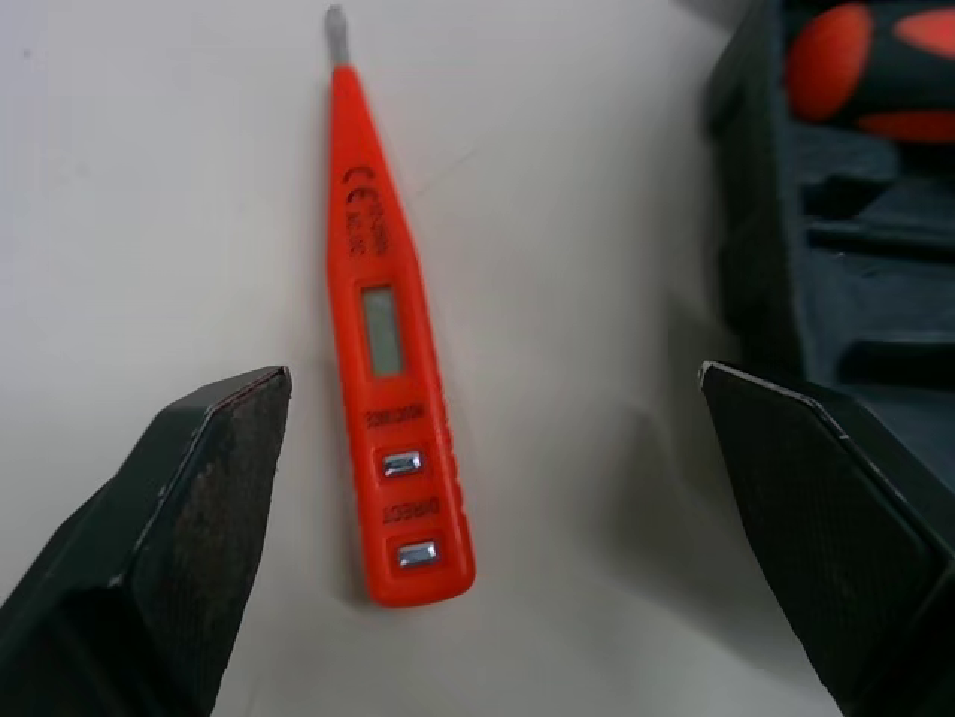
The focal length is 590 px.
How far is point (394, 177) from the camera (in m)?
0.119
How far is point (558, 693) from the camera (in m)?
0.096
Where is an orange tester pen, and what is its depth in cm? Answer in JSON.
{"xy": [415, 538], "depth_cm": 9.8}
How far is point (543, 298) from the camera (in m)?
0.114
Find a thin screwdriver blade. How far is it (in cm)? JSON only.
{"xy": [336, 26], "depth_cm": 13.0}
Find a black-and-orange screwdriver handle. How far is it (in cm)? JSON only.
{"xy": [870, 66], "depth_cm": 10.9}
